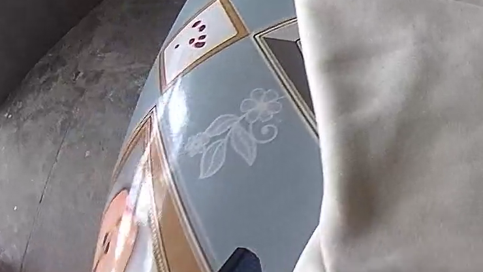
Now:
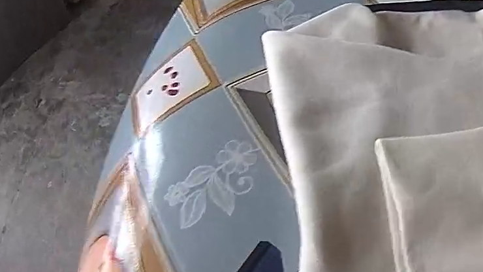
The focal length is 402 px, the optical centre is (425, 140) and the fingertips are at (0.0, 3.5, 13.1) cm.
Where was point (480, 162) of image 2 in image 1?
out of view
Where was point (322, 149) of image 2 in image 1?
[351, 95]
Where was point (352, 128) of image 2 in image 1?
[383, 74]
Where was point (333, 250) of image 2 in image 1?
[355, 201]
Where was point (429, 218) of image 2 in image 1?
[460, 172]
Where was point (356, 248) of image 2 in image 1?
[380, 201]
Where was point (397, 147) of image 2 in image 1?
[430, 94]
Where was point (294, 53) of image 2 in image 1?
out of view
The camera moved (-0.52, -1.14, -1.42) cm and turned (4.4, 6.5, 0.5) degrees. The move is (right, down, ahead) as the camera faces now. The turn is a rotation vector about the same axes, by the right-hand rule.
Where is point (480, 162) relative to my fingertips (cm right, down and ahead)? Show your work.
Same point in image 1: out of view, so can't triangulate
Estimated depth ~ 20.6 cm
Right of the camera = (x - centre x) * depth / focal length = (480 - 425) * 20.6 / 402 = 2.8 cm
Down from the camera = (y - centre y) * depth / focal length = (162 - 140) * 20.6 / 402 = 1.1 cm
Offset = (right, down, depth) - fingertips = (2.8, 1.1, 20.6) - (0.0, 3.5, 13.1) = (2.8, -2.4, 7.5) cm
Is that point where the fingertips would close? no
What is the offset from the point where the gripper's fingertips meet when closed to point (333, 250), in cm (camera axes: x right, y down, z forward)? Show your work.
Same point in image 1: (355, 201)
Lens distortion: too large to triangulate
Estimated depth ~ 16.9 cm
Right of the camera ~ -4.1 cm
Down from the camera ~ 4.8 cm
Offset = (right, down, depth) - fingertips = (-4.1, 4.8, 16.9) - (0.0, 3.5, 13.1) = (-4.1, 1.3, 3.8) cm
Is that point where the fingertips would close? no
